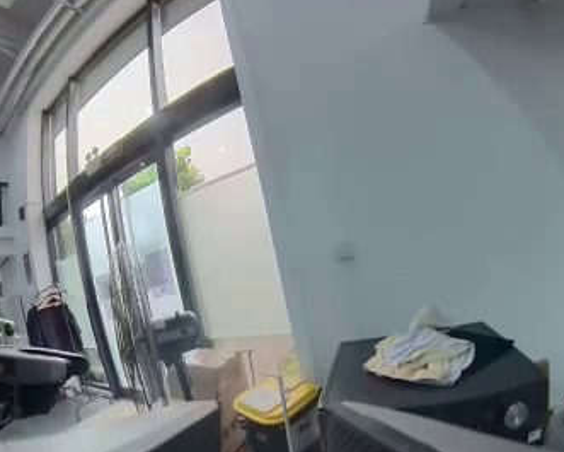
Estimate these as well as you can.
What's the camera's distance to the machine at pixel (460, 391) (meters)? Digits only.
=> 0.46
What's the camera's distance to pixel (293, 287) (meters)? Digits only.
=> 1.36
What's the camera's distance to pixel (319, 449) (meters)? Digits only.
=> 1.05
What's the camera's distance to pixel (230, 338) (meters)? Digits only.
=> 1.88
